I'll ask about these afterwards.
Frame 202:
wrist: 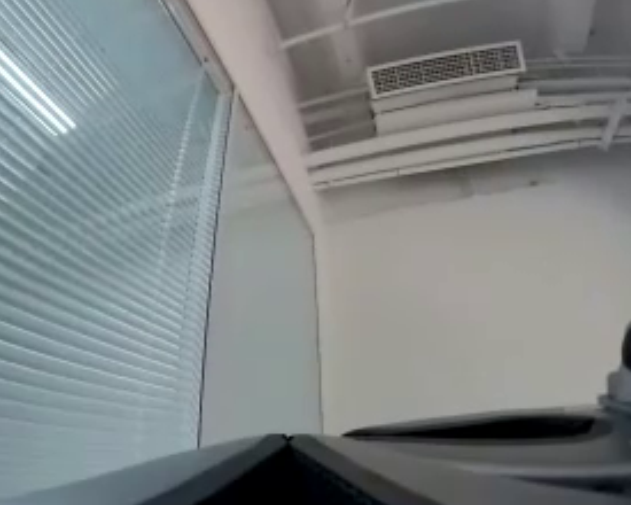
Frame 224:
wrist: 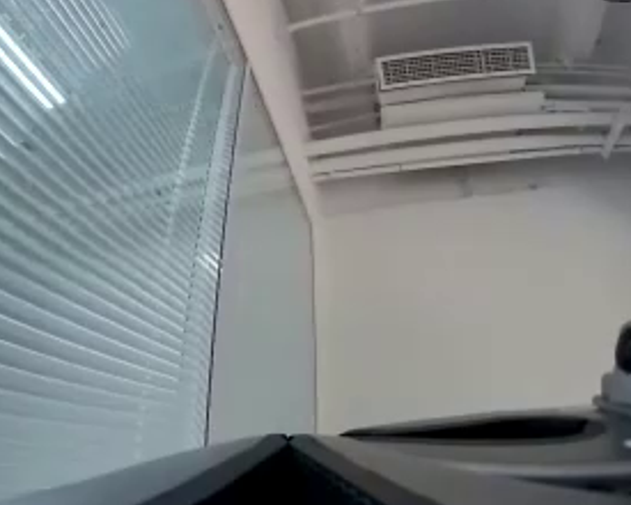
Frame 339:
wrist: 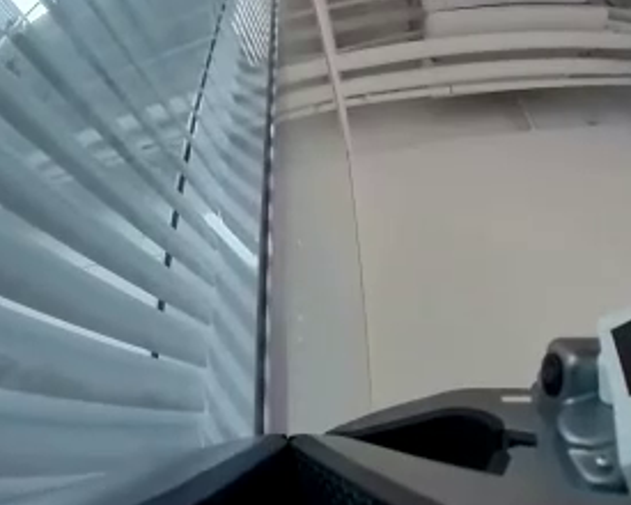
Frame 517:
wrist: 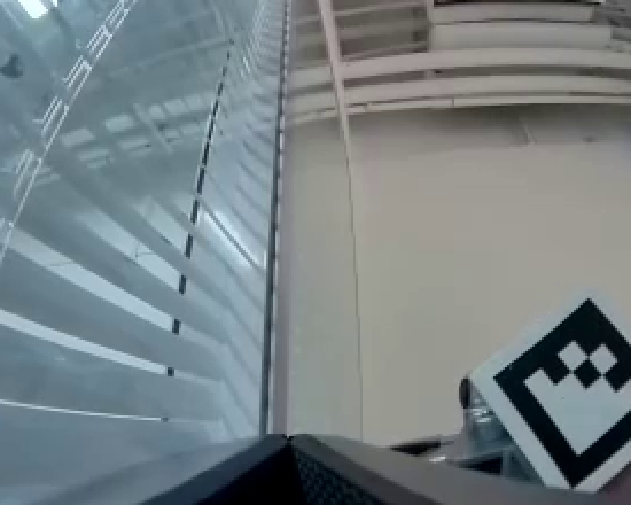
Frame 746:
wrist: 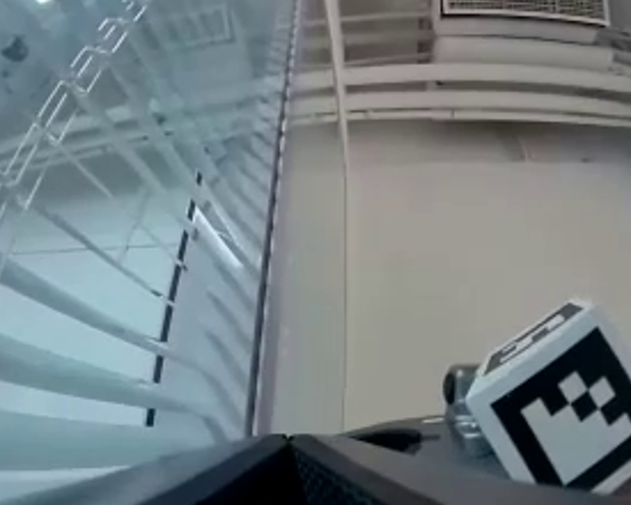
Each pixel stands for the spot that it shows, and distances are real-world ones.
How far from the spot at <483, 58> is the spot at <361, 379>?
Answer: About 180.0 cm.
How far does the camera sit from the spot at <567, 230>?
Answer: The spot at <567, 230> sits about 182.8 cm away.
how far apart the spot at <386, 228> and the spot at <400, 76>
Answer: About 81.6 cm, straight-line.
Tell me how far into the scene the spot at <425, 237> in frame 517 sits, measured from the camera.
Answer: It's 183.8 cm away.
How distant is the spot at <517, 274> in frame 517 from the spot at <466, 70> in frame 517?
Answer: Roughly 113.3 cm.
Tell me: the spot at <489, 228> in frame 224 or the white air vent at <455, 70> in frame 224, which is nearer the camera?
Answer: The nearer one is the white air vent at <455, 70> in frame 224.
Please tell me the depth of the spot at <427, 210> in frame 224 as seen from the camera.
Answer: 246.9 cm.
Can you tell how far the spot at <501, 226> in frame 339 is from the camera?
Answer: 175.0 cm from the camera.
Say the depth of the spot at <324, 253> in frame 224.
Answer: It's roughly 242.1 cm from the lens.
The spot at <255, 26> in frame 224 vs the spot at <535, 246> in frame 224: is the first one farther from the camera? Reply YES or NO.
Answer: NO.
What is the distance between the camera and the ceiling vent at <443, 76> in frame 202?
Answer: 196.1 cm, roughly.
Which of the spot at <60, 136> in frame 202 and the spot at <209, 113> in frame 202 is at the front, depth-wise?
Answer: It looks like the spot at <60, 136> in frame 202 is nearer.
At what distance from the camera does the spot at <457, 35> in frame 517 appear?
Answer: Looks like 163.3 cm.
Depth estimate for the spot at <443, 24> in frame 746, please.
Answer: Depth: 160.8 cm.
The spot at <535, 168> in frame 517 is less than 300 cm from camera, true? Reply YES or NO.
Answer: YES.
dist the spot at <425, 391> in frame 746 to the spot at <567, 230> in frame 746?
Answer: It's about 126.4 cm.
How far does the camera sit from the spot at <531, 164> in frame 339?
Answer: That's 186.9 cm.
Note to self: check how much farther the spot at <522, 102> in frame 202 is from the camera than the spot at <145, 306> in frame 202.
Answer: 135.1 cm.
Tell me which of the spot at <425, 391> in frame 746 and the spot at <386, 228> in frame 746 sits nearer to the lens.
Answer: The spot at <425, 391> in frame 746.
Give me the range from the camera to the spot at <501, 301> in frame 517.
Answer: About 164.5 cm.
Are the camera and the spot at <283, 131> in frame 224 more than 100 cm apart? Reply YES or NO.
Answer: YES.
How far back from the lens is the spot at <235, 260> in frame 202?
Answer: Close to 117.0 cm.
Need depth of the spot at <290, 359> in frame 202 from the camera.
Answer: The spot at <290, 359> in frame 202 sits about 155.1 cm away.
